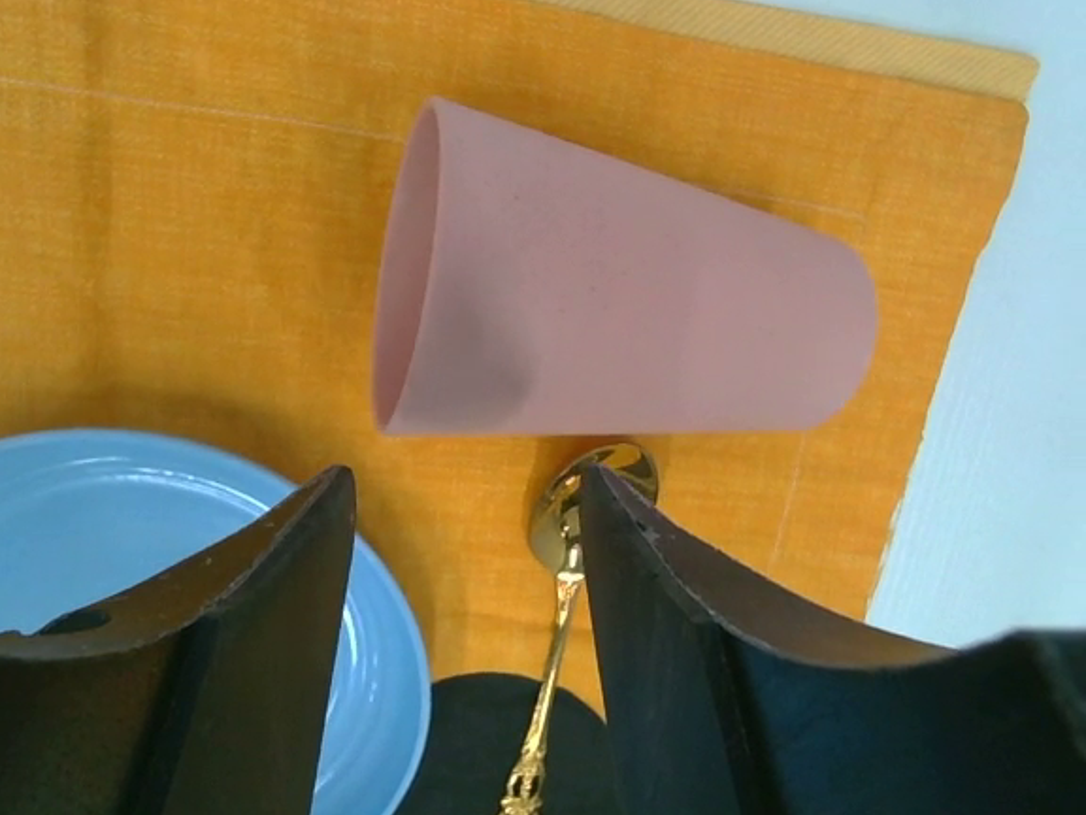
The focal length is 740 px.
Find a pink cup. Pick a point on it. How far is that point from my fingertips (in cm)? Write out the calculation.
Where the fingertips would meet: pixel (463, 476), depth ~ 14.9 cm
Pink cup: pixel (568, 289), depth ~ 16.9 cm
Ahead = object depth - fingertip depth = 16.9 - 14.9 = 2.0 cm
Right of the fingertips ~ 2.3 cm
Down from the fingertips ~ -4.0 cm
Distance = sqrt(ahead**2 + right**2 + down**2) = sqrt(2.0**2 + 2.3**2 + (-4.0)**2) = 5.0 cm
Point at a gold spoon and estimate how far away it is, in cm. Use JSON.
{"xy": [555, 548], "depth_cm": 25.9}
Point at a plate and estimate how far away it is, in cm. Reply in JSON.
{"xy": [6, 534], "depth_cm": 23.4}
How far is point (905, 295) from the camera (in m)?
0.260
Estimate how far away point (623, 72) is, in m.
0.226
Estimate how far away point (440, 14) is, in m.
0.214
